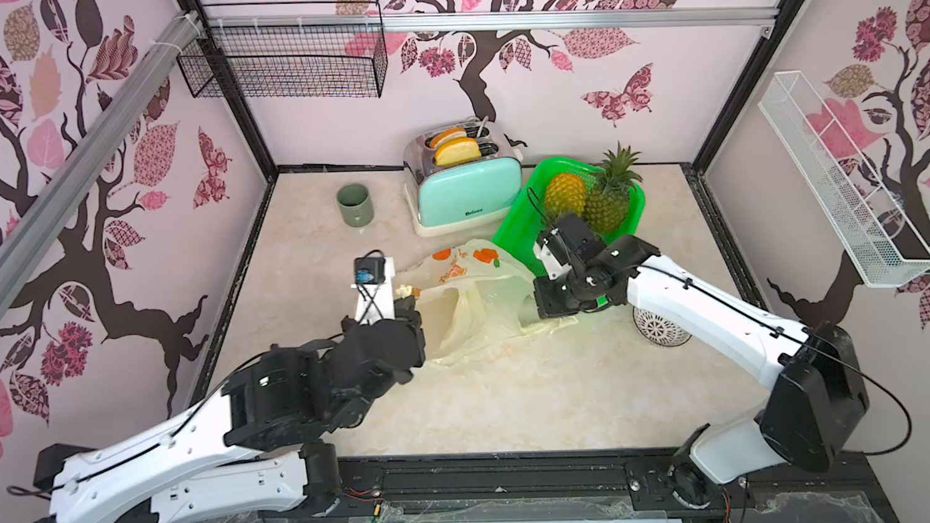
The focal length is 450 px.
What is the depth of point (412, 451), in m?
0.794
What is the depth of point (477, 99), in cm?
112.9
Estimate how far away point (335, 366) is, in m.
0.445
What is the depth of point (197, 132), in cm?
95.9
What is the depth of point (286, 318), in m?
0.958
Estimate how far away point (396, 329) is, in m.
0.460
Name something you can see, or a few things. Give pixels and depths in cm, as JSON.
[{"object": "green ceramic cup", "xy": [354, 200], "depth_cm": 108.0}, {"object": "mint green toaster", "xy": [467, 197], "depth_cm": 98.6}, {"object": "black base rail", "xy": [454, 488], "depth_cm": 76.3}]
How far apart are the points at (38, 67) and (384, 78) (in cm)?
53.2
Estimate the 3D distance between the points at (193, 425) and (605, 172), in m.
0.850
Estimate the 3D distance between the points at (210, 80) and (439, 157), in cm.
49.4
